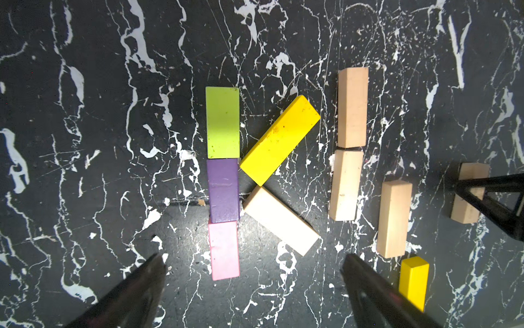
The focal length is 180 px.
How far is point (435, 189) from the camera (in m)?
0.245
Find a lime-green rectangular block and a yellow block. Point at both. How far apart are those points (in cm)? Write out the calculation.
Lime-green rectangular block: at (222, 98), depth ≈ 16.5 cm
Yellow block: at (299, 117), depth ≈ 18.0 cm
Gap across the image ≈ 7.4 cm
Depth gap = 18.0 - 16.5 = 1.5 cm
Straight-line distance = sqrt(gap across the image^2 + depth gap^2) = sqrt(7.4^2 + 1.5^2) = 7.6 cm
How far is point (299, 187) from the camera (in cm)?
20.9
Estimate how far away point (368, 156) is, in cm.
21.9
